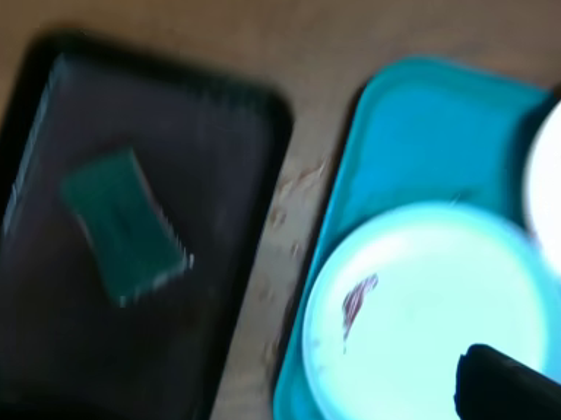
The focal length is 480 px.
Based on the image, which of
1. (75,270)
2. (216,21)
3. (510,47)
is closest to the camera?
(75,270)

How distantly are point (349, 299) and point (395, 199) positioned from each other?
0.263 ft

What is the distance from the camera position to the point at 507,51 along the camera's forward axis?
37.8 cm

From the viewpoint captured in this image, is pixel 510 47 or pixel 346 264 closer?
pixel 346 264

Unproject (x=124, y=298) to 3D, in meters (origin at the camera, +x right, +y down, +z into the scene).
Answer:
(-0.111, 0.063, 0.328)

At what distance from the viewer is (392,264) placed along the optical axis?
1.156 ft

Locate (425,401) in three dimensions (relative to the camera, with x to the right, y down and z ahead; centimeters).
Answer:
(10.1, 13.6, 35.0)

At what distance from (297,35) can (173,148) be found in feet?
0.42

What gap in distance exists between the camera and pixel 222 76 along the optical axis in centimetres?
34.8

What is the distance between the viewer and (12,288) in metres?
0.32

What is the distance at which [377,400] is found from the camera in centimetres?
34.7

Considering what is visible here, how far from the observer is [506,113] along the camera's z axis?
37.0 cm

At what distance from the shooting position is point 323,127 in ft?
1.17

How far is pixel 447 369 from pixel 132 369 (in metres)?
0.22

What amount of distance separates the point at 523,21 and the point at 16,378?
459mm

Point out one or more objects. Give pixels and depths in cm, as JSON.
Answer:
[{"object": "green sponge", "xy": [127, 223], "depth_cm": 33.0}, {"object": "tray", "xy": [417, 126], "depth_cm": 36.1}, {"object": "pale blue plate", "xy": [431, 320], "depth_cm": 35.4}]

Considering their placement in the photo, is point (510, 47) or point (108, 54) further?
point (510, 47)

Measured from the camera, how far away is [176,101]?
13.38 inches
